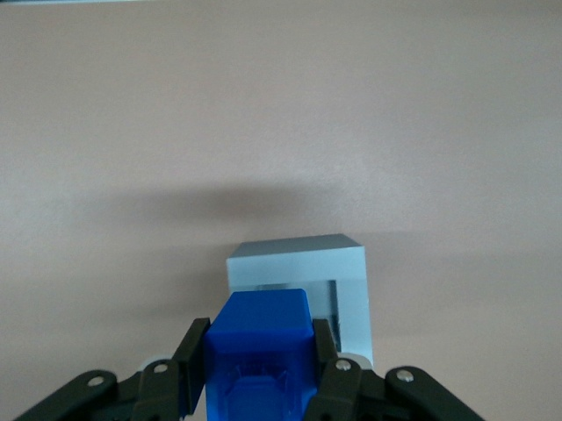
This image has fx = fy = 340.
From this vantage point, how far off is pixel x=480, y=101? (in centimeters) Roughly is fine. 30cm
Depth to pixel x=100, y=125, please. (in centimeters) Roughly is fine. 29cm
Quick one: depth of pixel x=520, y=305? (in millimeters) 297mm
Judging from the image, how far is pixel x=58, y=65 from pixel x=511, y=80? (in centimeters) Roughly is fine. 40cm
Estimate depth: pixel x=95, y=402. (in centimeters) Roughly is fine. 10cm
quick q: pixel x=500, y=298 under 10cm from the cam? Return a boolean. False
